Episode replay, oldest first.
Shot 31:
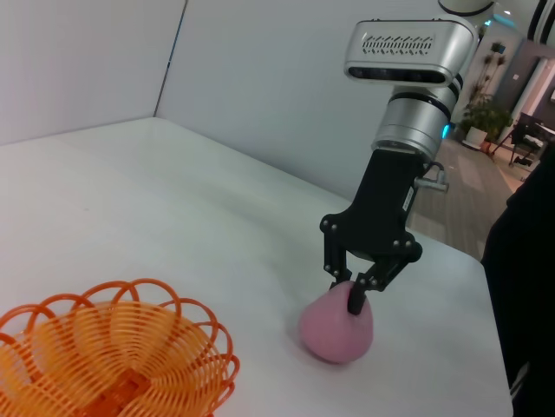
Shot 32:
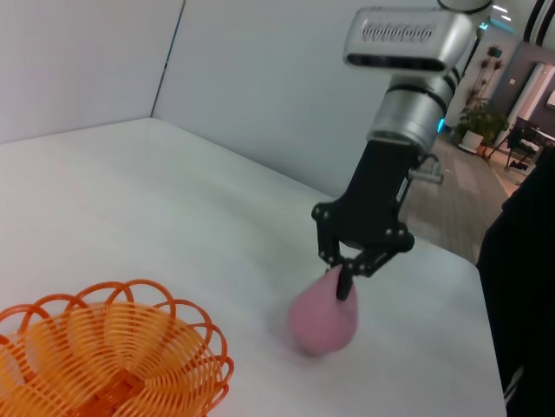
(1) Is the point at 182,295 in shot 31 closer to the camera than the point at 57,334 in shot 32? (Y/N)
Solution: N.
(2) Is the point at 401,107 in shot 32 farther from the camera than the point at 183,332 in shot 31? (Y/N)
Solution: Y.
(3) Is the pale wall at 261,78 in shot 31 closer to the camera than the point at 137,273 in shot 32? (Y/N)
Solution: N.
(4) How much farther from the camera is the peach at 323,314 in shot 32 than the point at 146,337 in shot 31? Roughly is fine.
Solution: 3 inches.
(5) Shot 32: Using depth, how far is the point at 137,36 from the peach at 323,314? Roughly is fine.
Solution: 21 inches.
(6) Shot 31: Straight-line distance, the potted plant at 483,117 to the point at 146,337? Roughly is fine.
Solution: 173 inches.
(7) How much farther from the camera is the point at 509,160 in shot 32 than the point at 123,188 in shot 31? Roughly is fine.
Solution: 137 inches.
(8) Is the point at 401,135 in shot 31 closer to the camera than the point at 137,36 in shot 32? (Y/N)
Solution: Y.
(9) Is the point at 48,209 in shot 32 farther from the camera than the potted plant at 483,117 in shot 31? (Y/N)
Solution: N.
